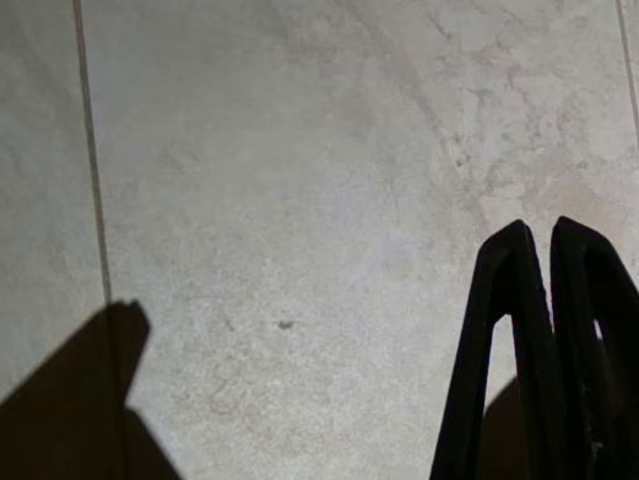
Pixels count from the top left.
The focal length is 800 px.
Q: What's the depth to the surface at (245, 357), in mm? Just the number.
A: 378
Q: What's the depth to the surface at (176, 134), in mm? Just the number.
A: 388
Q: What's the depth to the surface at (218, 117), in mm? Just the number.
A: 394
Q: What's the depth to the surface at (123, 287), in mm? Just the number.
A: 369
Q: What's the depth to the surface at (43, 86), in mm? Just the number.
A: 375
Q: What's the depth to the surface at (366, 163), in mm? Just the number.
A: 410
